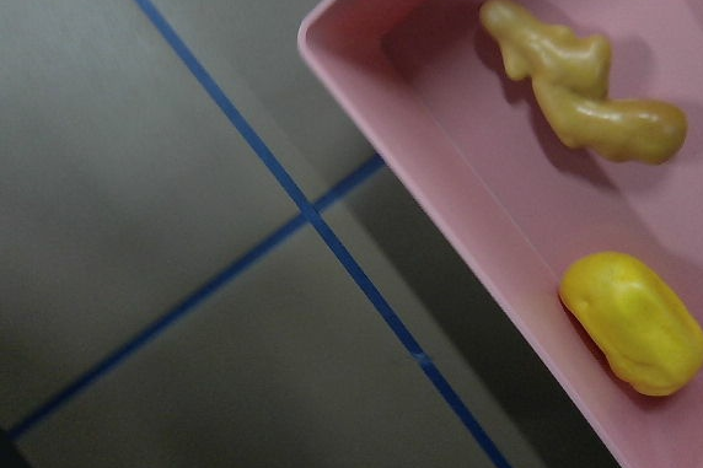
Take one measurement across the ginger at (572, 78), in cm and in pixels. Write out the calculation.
True span ≈ 13.7 cm
Opposite edges: (489, 0), (660, 162)
Span in pixels = √((660 − 489)² + (162 − 0)²) = 236 px
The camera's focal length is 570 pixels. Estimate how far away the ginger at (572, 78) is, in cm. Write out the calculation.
Depth = focal length × true span / span in pixels = 570 × 13.7 / 236 = 33.1 cm
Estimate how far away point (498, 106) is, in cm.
36.0
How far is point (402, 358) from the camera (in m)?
0.423
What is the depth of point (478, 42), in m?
0.355
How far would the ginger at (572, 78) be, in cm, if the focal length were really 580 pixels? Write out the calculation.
Depth = focal length × true span / span in pixels = 580 × 13.7 / 236 = 33.7 cm
